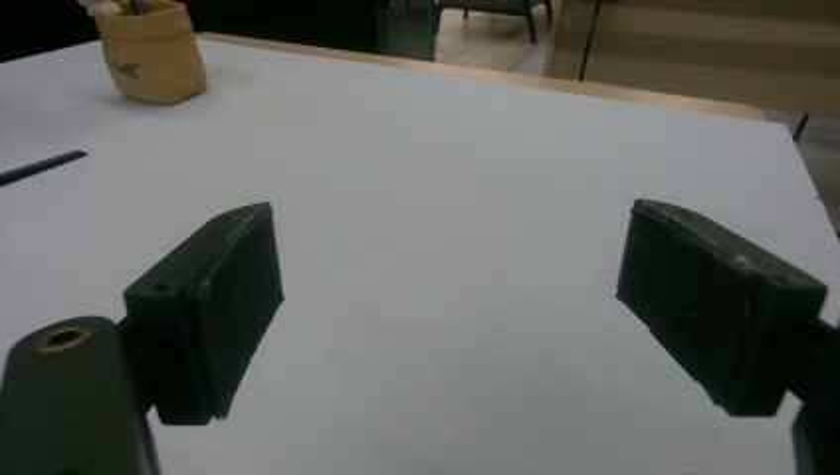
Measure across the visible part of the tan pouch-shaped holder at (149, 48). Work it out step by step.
Real size ~ 7.8 cm
Opposite edges: (108, 65), (194, 40)
Size in the image = sqrt((194 - 108)**2 + (65 - 40)**2) = 90 px
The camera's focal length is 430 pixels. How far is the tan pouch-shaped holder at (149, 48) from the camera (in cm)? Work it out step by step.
Distance from the camera = focal length * real size / size in the image = 430 * 7.8 / 90 = 37.3 cm
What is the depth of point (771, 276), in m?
0.07
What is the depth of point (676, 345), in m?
0.09
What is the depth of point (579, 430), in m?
0.15
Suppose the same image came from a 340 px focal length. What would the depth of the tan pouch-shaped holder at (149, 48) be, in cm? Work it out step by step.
Distance from the camera = focal length * real size / size in the image = 340 * 7.8 / 90 = 29.5 cm
